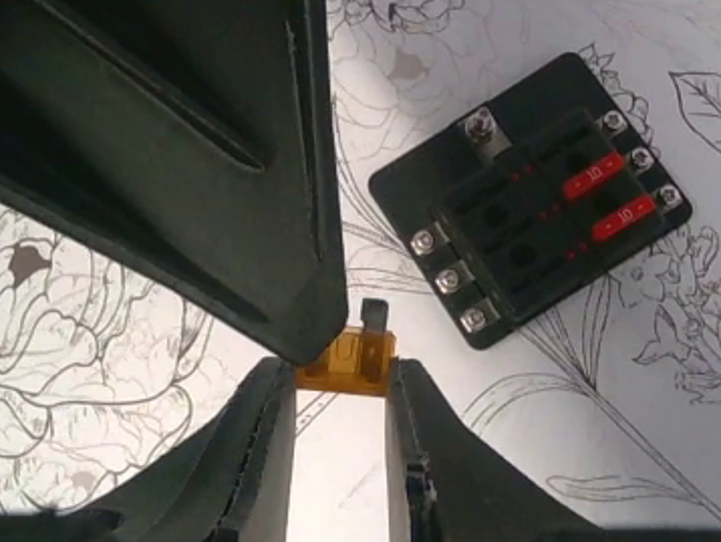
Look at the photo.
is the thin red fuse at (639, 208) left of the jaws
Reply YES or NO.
NO
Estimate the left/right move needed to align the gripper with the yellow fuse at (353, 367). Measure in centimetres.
right 0.7 cm
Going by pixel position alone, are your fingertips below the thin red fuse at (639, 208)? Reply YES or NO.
YES
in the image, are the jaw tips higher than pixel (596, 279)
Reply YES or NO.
NO
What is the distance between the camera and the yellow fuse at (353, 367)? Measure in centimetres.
14.9 cm
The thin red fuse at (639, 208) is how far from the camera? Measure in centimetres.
23.5 cm
